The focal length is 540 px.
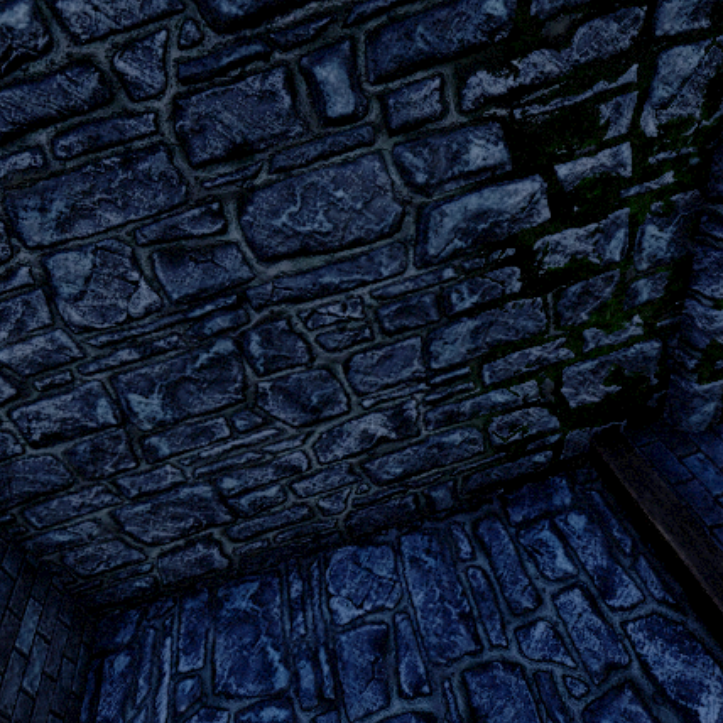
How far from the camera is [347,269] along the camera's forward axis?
10.7 ft

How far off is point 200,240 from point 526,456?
3185 millimetres

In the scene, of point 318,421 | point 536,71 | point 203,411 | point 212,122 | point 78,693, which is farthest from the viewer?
point 78,693

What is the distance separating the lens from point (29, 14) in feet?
6.99

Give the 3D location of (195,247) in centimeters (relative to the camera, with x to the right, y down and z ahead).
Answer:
(-95, -66, 296)

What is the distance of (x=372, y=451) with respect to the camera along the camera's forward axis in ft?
14.0

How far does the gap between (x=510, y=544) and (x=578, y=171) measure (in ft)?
9.51

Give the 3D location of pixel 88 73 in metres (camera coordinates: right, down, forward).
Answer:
(-1.29, -1.36, 2.32)

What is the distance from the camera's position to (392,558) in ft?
15.4

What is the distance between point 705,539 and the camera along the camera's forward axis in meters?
3.92

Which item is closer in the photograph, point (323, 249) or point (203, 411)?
point (323, 249)

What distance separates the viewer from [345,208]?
3011mm

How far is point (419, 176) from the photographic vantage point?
2.99m

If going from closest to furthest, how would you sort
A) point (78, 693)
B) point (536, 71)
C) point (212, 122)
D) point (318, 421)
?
point (212, 122)
point (536, 71)
point (318, 421)
point (78, 693)

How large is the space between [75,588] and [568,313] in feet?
14.7

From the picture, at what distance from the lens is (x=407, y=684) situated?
4.01 meters

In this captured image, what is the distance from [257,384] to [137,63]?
2.06 m

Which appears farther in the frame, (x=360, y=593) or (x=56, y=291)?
(x=360, y=593)

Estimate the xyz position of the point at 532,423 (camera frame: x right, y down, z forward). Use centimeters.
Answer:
(132, 45, 444)

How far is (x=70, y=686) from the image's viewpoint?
169 inches

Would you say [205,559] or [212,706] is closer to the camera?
[212,706]

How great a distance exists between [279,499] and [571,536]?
229 centimetres

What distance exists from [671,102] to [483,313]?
159cm
